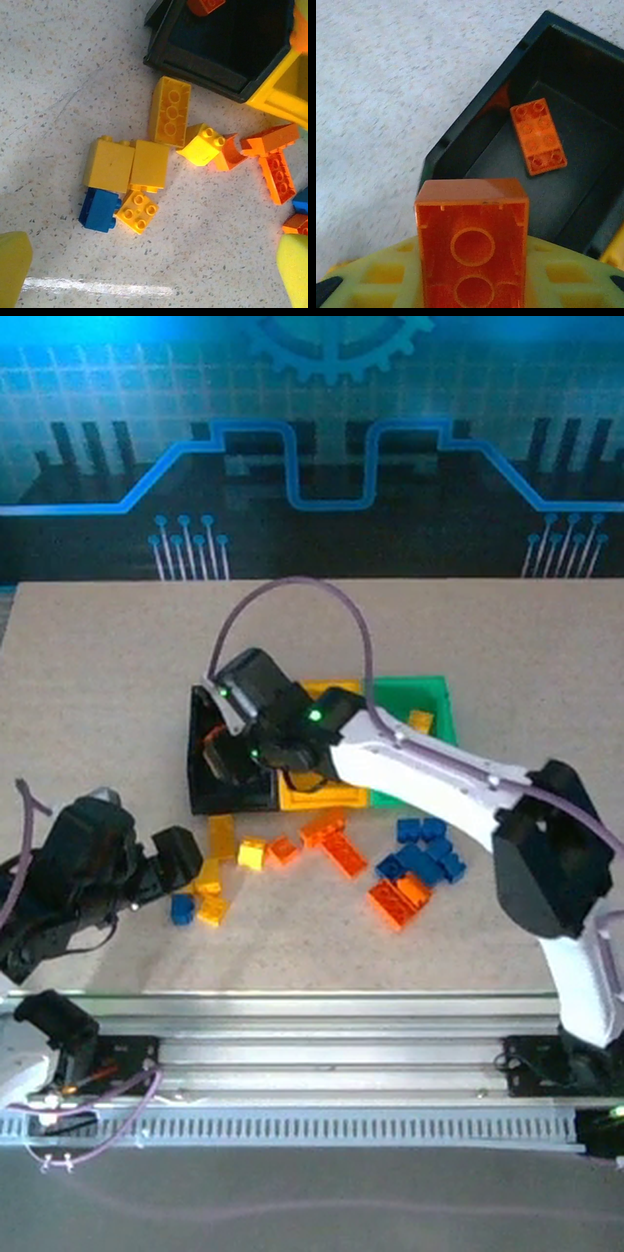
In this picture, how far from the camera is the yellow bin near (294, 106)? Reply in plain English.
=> The distance from the camera to the yellow bin near (294, 106) is 28.3 centimetres.
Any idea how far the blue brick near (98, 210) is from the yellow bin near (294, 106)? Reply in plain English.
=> In the real scene, the blue brick near (98, 210) and the yellow bin near (294, 106) are separated by 24.2 centimetres, point to point.
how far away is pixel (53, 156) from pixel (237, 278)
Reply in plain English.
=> Taking depth into account, pixel (237, 278) and pixel (53, 156) are 24.2 centimetres apart.
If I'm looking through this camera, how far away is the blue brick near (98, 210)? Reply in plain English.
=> The blue brick near (98, 210) appears at a camera distance of 19.3 centimetres.
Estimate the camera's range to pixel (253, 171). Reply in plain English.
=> Looking through the camera, pixel (253, 171) is about 30.7 centimetres away.
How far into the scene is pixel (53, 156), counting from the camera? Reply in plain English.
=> The z-distance from the camera to pixel (53, 156) is 21.1 centimetres.
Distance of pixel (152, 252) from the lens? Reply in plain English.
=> Measured from the camera, pixel (152, 252) is 24.5 centimetres away.
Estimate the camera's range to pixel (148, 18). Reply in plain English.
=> The camera depth at pixel (148, 18) is 24.1 centimetres.
